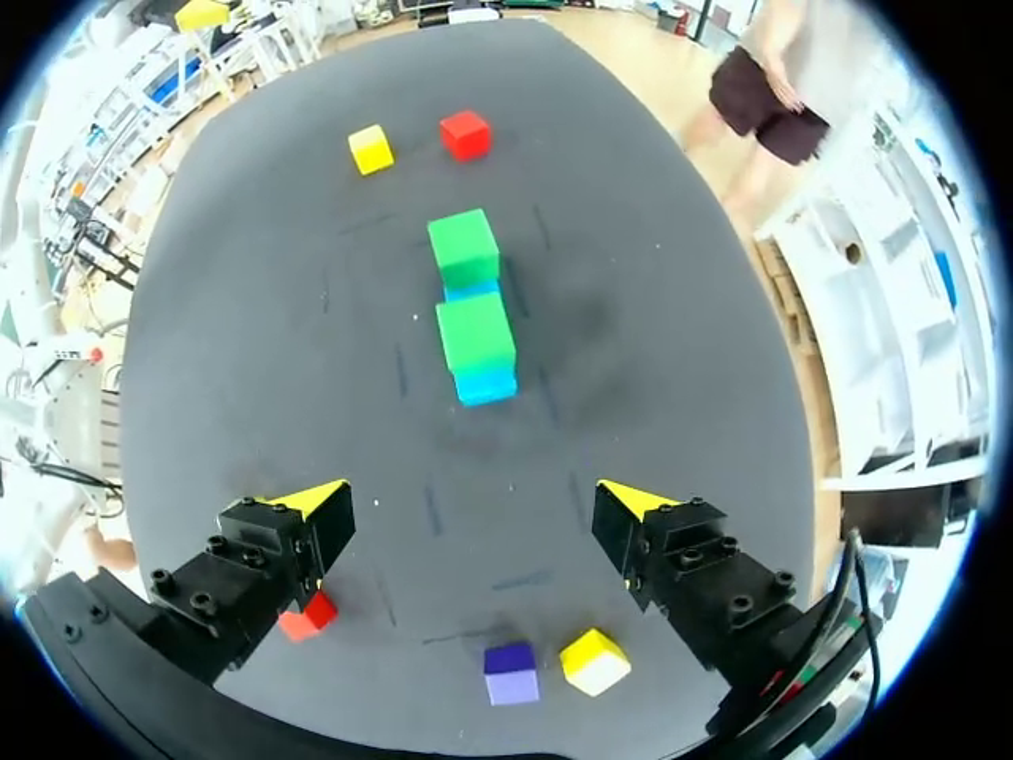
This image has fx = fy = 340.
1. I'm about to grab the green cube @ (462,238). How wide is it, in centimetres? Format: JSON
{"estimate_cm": 3}
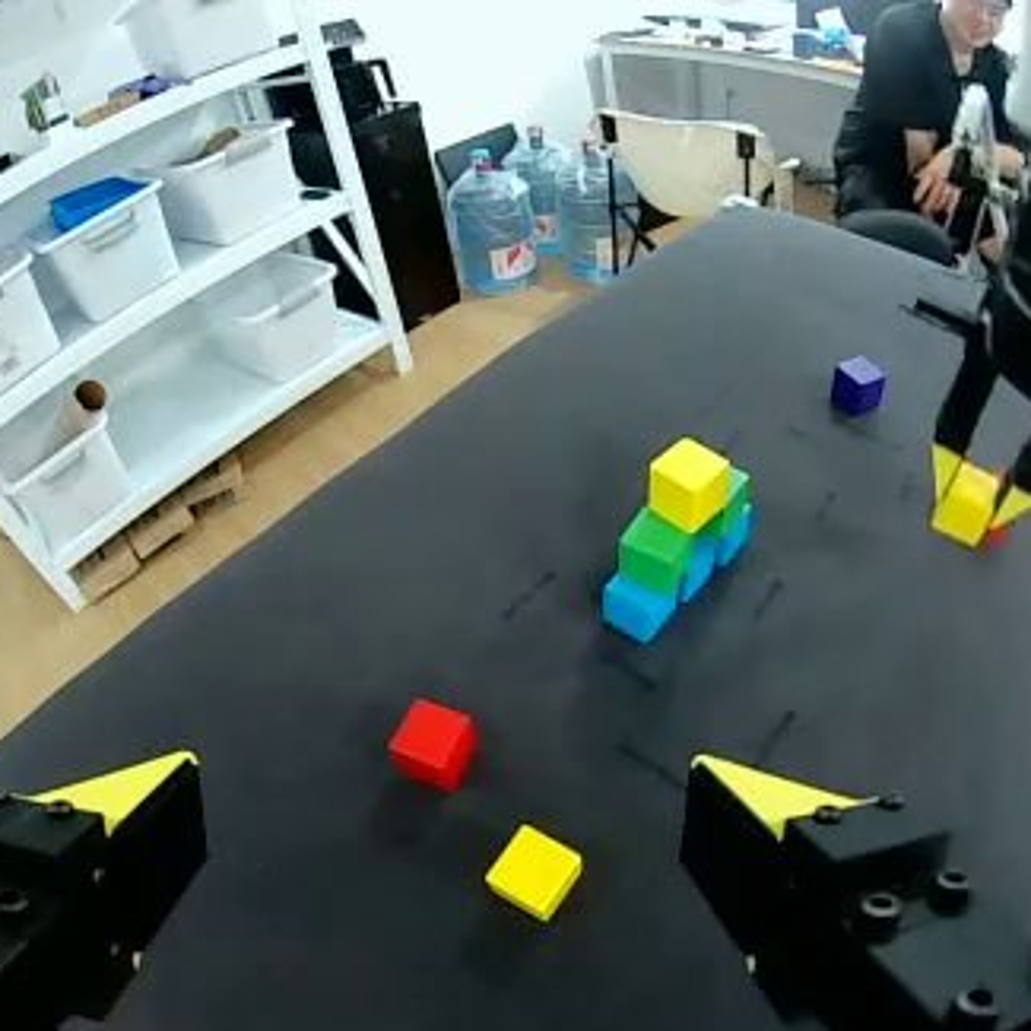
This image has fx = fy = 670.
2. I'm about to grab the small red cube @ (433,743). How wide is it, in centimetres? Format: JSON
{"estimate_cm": 4}
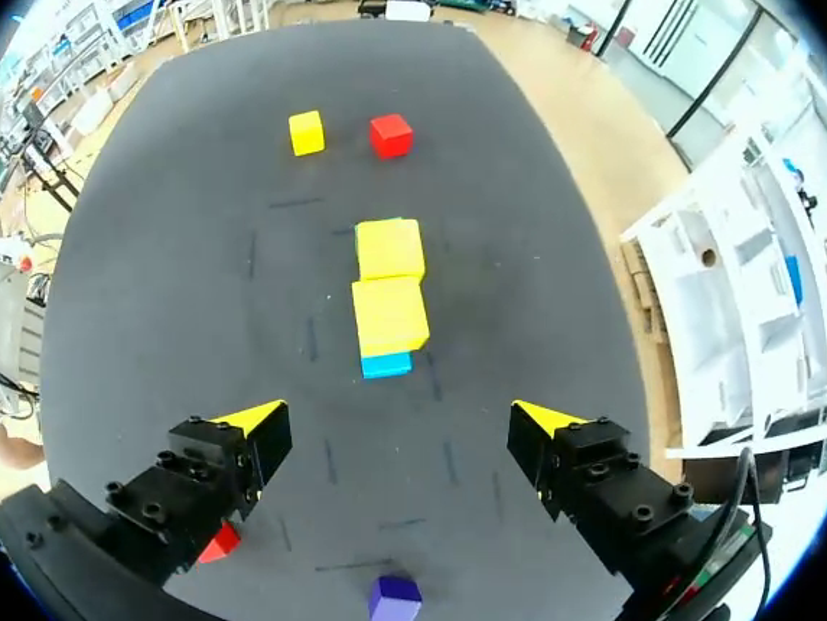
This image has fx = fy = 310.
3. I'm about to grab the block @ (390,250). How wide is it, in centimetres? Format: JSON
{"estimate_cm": 3}
